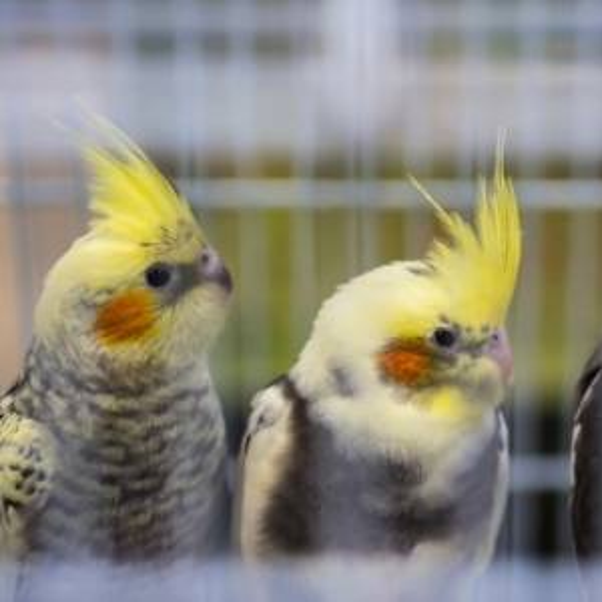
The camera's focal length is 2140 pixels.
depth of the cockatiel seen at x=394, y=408 Roughly 513 mm
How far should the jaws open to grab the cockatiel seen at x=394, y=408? Roughly 57 mm
